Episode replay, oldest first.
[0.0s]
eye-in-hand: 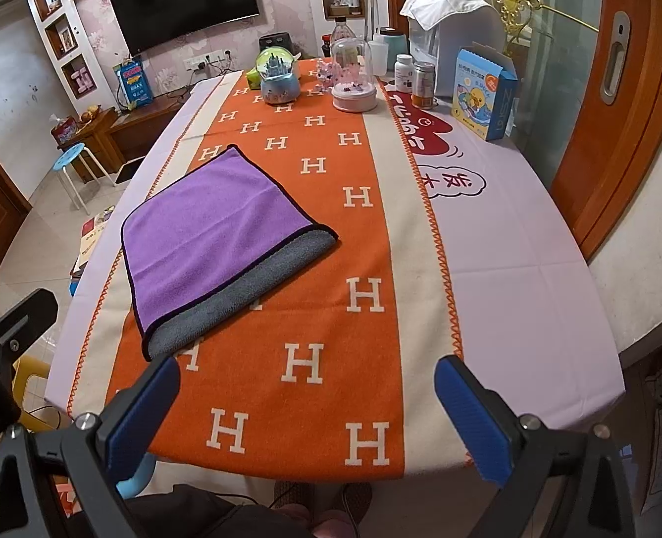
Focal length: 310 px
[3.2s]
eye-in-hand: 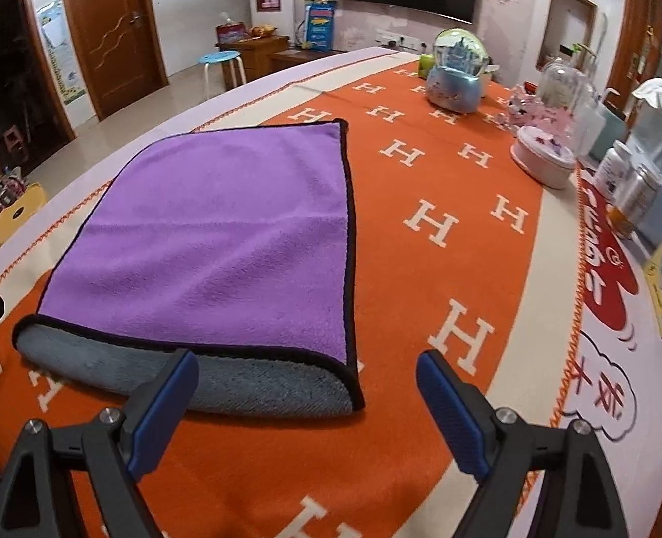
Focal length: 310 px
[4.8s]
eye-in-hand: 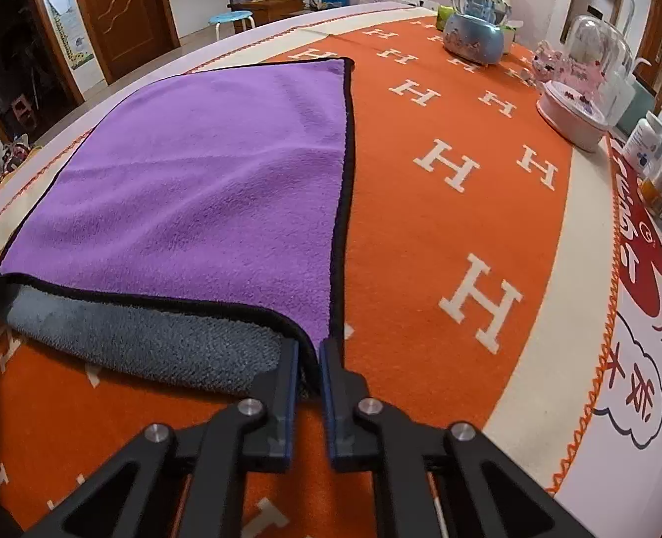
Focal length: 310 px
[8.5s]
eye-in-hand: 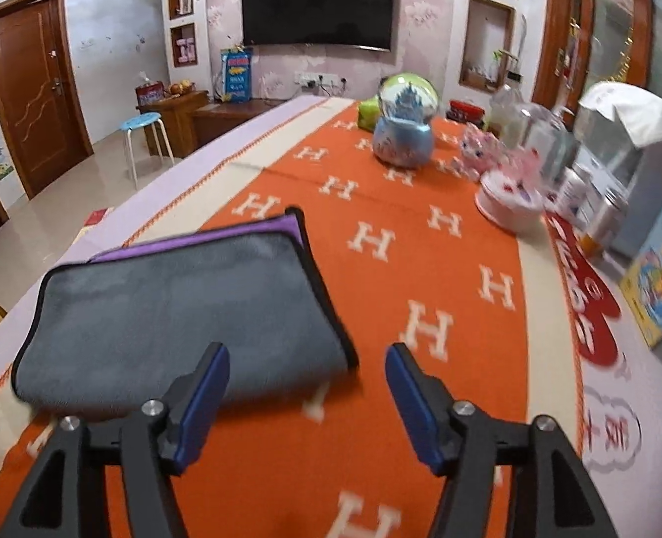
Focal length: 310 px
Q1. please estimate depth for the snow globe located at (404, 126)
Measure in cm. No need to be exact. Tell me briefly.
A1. Close to 42 centimetres.

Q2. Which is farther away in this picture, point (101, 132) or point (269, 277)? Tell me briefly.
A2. Point (101, 132), by depth.

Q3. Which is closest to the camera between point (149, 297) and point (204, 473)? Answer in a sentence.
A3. Point (204, 473) is nearer the lens.

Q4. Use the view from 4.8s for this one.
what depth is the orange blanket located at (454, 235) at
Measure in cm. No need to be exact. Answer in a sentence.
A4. Its depth is about 18 centimetres.

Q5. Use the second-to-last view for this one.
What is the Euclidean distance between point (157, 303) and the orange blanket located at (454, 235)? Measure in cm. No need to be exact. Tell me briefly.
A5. Approximately 18 centimetres.

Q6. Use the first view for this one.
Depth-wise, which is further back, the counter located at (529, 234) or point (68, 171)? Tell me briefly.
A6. Farther: point (68, 171)

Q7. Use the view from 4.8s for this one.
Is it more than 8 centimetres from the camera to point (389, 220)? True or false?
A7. True.

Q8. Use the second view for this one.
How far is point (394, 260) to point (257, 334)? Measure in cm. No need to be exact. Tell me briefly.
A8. Around 12 centimetres, point to point.

